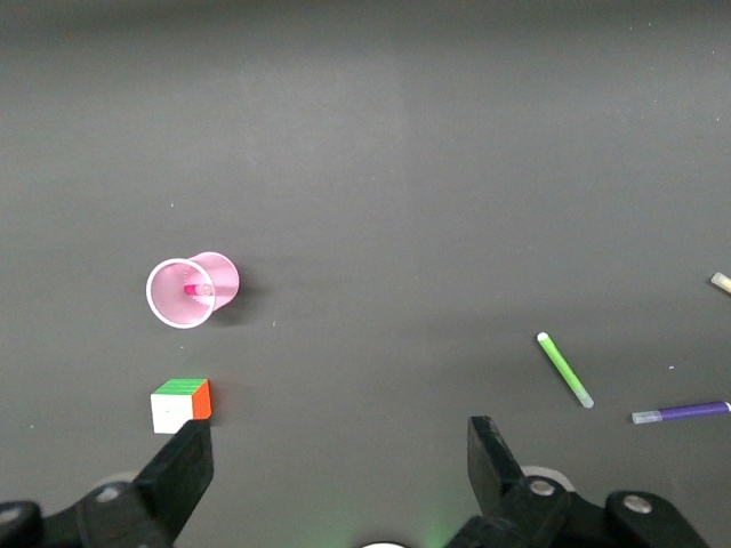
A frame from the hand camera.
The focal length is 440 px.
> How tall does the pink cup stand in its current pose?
9.6 centimeters
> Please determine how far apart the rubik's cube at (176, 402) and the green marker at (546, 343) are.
53.1 centimeters
